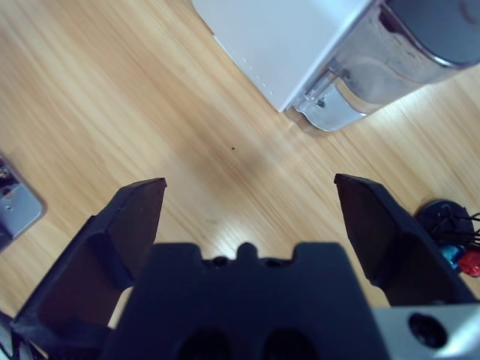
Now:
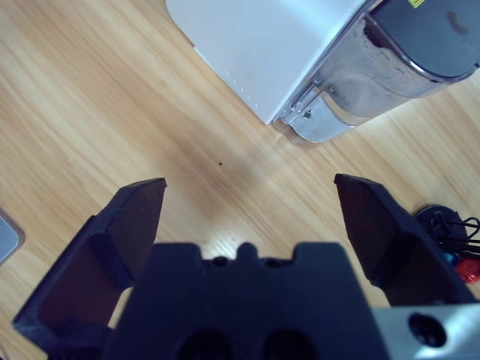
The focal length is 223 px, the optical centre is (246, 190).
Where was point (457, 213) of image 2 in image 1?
[464, 208]
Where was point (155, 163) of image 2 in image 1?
[172, 146]
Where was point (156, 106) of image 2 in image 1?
[174, 90]
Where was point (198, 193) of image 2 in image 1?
[211, 176]
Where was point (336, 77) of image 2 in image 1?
[351, 63]
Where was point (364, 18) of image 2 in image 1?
[379, 5]
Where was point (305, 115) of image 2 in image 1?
[318, 103]
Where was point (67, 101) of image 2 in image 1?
[92, 83]
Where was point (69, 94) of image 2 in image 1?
[93, 76]
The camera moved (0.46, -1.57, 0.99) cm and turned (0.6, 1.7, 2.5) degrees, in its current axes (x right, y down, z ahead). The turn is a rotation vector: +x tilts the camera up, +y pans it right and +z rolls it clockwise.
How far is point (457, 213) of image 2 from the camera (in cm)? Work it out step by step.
In image 1: (464, 208)
Lens distortion: too large to triangulate
Depth by eye ≈ 31.0 cm
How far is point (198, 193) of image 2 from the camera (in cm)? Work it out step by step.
In image 1: (211, 176)
Lens distortion: small
With the camera's turn undone = (211, 176) rotated by (-0.6, -1.7, -2.5) degrees = (204, 180)
Shift in y = 180 - 193 = -13 px
Pixels from centre = 180 - 190 = -10 px
Depth = (focal length · move down - pixels from centre · move ahead) / shift = (223 · (-1.57) - (-10) · 0.99) / (-13) = (-350.11 - (-9.9)) / (-13) = -340.21 / (-13) = 26.2 cm
